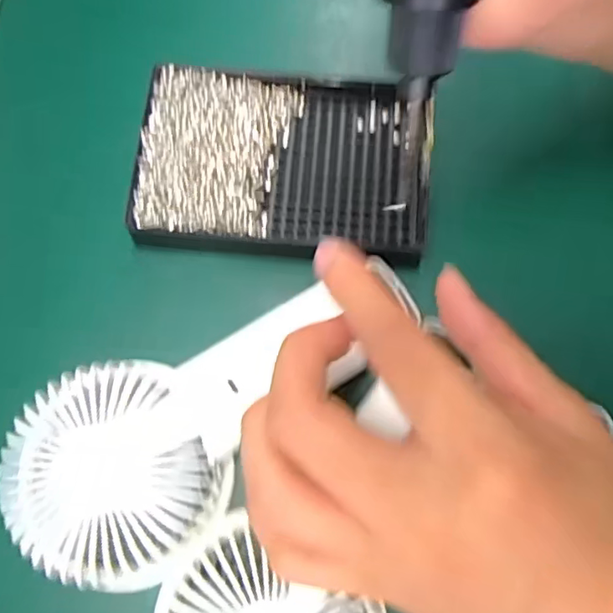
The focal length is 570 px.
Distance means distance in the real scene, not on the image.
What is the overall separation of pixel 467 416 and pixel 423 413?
0.44 inches

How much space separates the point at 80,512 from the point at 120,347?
0.080 m

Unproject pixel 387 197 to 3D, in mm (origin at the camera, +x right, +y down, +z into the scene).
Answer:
(39, -52, 272)

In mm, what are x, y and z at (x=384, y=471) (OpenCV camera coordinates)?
(20, 42, 146)

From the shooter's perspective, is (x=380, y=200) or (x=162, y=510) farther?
(x=380, y=200)

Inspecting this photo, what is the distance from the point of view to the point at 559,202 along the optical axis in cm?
29.9

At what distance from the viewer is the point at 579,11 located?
0.163m

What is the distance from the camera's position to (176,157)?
264 mm

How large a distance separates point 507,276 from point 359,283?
14.7 cm

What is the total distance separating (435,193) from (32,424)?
8.71 inches

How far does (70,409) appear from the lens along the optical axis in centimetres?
21.7

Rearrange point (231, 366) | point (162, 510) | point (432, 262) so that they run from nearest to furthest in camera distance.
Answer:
point (162, 510)
point (231, 366)
point (432, 262)

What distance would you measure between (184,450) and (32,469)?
0.056 m

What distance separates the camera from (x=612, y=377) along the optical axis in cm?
26.2

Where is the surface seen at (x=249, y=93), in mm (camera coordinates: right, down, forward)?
(-28, -105, 279)

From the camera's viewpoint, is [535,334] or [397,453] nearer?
[397,453]

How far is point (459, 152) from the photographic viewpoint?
30.5 cm

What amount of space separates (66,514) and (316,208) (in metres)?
0.166

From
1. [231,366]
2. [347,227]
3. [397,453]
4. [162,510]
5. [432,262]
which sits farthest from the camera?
[432,262]

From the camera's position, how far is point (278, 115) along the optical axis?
279 millimetres

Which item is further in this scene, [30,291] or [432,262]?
[432,262]

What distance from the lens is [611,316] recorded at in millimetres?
275

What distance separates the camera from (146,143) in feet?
0.870
